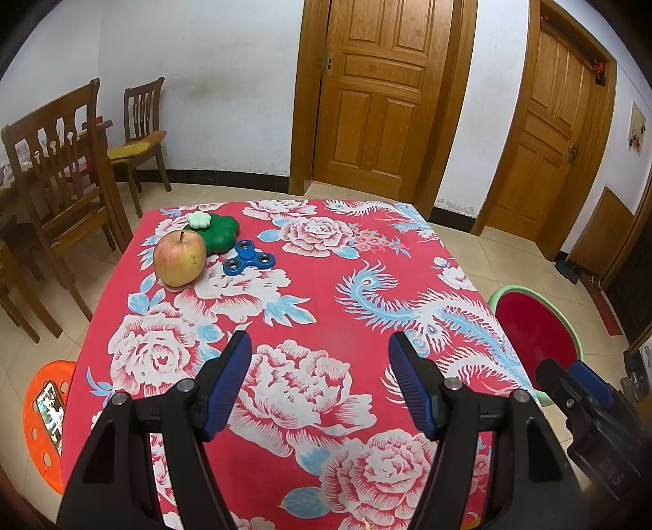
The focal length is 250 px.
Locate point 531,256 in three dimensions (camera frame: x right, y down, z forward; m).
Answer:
(1.688, -0.111, 1.507)

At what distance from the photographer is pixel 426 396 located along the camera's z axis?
0.07 meters

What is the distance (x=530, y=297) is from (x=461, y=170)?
124.0cm

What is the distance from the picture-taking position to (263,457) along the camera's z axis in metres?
0.16

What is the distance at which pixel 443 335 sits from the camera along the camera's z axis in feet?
0.89

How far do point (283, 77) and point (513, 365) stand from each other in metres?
1.63

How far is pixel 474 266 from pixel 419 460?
1429mm

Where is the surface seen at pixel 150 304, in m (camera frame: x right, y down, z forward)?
(-0.220, 0.044, 0.264)

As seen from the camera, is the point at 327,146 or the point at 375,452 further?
the point at 327,146

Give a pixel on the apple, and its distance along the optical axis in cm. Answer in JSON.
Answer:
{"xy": [179, 258], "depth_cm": 25.7}

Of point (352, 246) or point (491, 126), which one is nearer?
point (352, 246)

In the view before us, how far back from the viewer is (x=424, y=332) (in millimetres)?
275

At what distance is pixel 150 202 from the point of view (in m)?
1.51

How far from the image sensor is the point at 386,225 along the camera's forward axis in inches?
17.45

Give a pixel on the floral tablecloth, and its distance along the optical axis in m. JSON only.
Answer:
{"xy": [326, 285], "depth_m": 0.320}

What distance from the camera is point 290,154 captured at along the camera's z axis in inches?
58.93

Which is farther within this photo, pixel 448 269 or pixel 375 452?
pixel 448 269

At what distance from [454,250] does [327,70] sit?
56.89 inches

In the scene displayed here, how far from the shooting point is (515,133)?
40.82 inches
